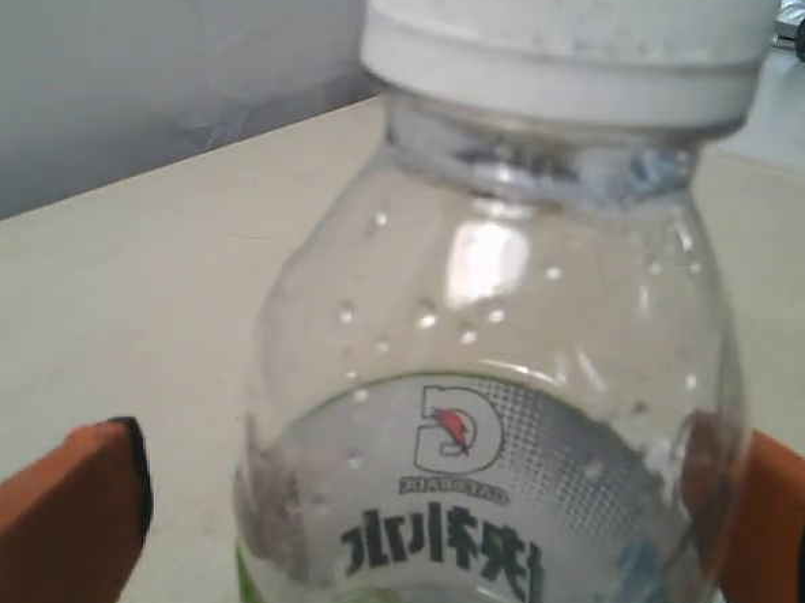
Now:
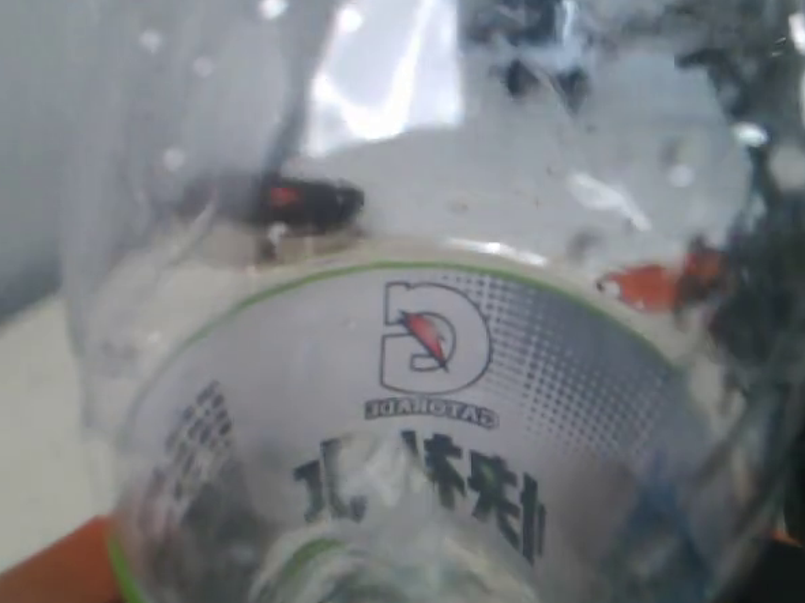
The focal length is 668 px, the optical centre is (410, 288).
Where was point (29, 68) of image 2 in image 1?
out of view
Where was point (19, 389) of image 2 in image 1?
[305, 203]
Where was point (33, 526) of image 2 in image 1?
[339, 295]
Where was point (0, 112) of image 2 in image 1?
out of view
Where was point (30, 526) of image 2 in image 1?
[336, 294]
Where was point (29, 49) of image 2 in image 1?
out of view
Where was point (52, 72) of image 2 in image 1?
out of view
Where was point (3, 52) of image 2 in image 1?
out of view
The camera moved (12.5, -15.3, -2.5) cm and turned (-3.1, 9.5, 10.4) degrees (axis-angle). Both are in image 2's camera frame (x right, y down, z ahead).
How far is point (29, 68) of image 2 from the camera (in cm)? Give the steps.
In image 1: out of view, so can't triangulate
Depth ~ 66.8 cm
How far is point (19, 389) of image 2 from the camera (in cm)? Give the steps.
In image 1: (305, 203)
Lens distortion: small
Corrected for the turn = (305, 203) rotated by (3.1, -9.5, -10.4) degrees = (169, 193)
Disparity in y = 193 - 389 = -196 px
Pixels from centre = 193 - 288 = -95 px
Depth = (focal length * move down - pixels from centre * move ahead) / disparity = (668 * (-15.3) - (-95) * (-2.5)) / (-196) = (-10220.4 - 237.5) / (-196) = -10457.9 / (-196) = 53.4 cm
